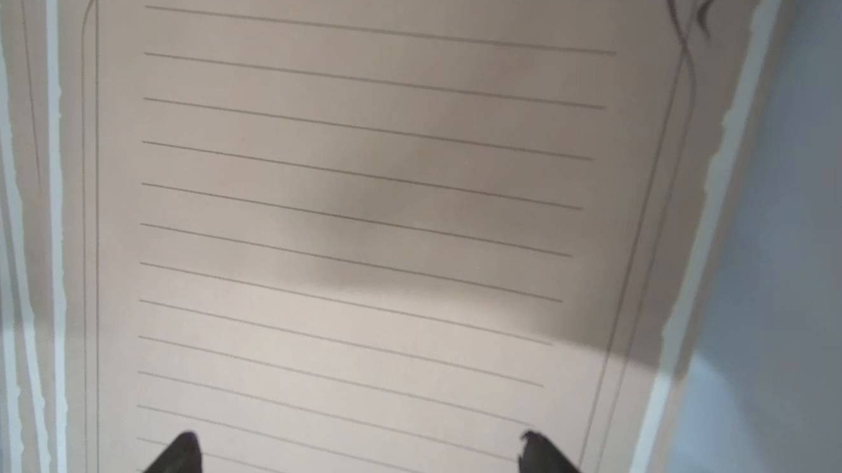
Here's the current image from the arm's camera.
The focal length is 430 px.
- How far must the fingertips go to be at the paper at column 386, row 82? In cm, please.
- 8.5 cm.
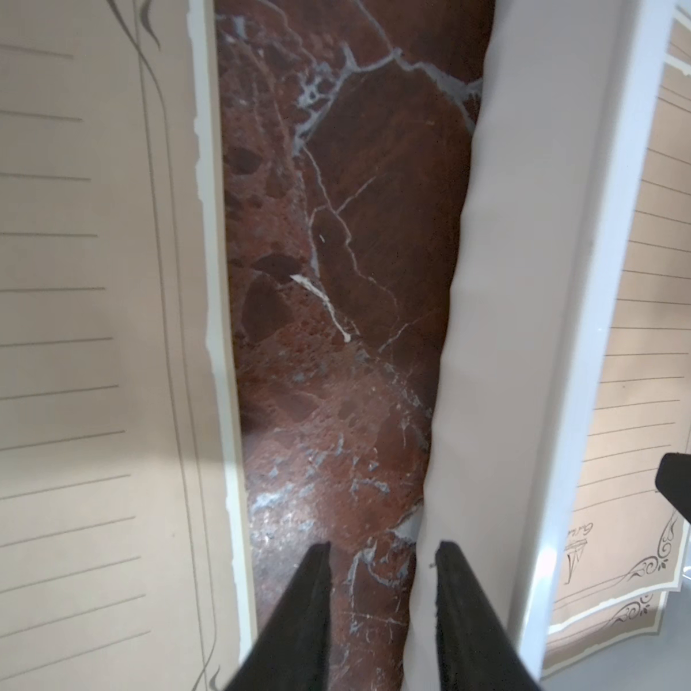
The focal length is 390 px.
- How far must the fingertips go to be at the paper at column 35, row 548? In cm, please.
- 9.1 cm.
